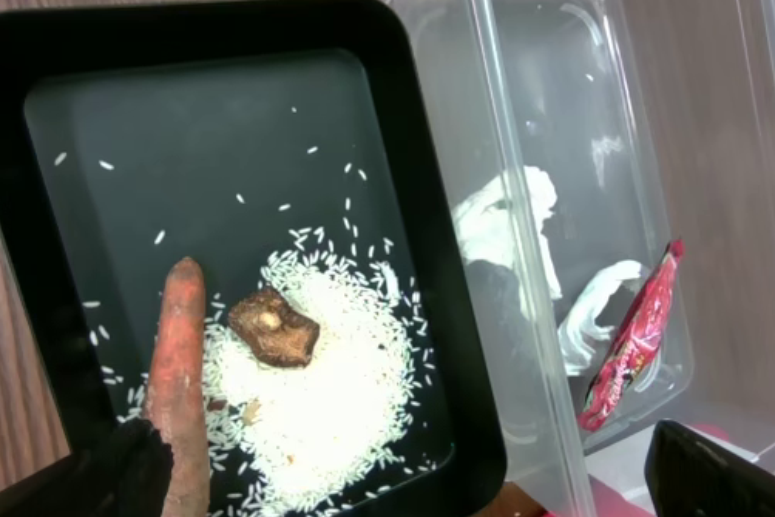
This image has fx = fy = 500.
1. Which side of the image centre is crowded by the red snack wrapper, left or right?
right
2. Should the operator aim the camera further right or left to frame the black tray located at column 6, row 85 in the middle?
left
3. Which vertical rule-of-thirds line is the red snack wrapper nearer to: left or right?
right
